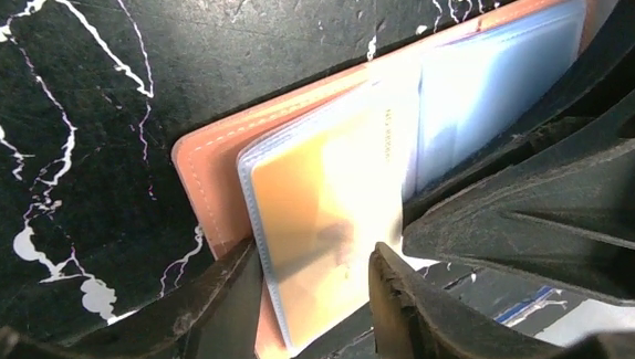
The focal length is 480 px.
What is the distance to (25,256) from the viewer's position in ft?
0.378

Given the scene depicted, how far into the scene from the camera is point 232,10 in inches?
4.36

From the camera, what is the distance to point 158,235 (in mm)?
132

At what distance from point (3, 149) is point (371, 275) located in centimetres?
10.1

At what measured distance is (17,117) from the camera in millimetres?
99

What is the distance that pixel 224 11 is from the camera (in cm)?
11.0

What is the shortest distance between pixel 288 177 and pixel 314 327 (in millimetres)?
69

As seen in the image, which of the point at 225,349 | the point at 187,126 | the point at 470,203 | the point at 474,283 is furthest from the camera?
the point at 474,283

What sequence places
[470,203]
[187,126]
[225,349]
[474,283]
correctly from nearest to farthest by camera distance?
[225,349] < [187,126] < [470,203] < [474,283]

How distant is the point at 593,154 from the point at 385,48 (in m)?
0.067

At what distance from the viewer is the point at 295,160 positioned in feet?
0.436

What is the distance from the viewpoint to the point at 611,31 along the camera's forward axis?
15.5 cm

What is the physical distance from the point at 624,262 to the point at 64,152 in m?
0.169

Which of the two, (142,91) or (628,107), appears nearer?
(142,91)

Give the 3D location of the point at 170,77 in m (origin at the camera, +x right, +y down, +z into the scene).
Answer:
(-0.034, -0.024, 0.111)

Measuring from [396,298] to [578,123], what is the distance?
9.8 centimetres

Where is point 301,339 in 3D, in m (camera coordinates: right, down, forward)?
(-0.006, 0.059, 0.175)

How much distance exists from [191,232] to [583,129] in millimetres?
121

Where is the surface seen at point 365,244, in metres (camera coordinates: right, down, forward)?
(0.017, 0.023, 0.166)

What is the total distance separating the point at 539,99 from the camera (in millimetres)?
174

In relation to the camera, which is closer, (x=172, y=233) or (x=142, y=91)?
(x=142, y=91)

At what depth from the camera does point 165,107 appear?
0.114m
